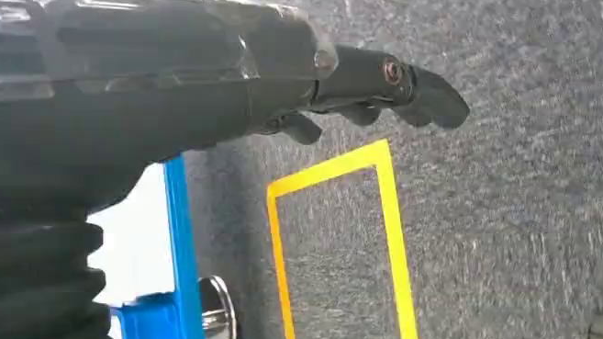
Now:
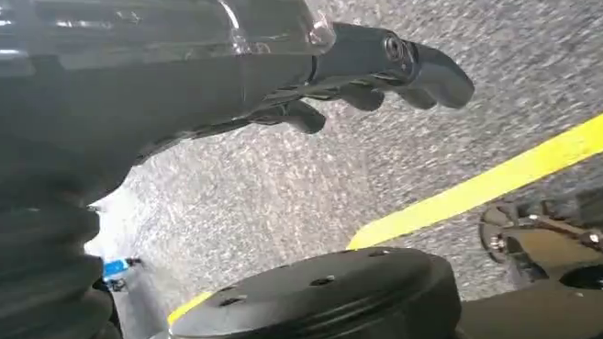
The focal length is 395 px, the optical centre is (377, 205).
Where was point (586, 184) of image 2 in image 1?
out of view
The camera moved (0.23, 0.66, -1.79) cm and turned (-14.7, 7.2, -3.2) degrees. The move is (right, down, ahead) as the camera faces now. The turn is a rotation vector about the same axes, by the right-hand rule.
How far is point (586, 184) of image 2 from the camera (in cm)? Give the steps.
Match in image 1: out of view, so can't triangulate
Estimated depth ~ 50.9 cm
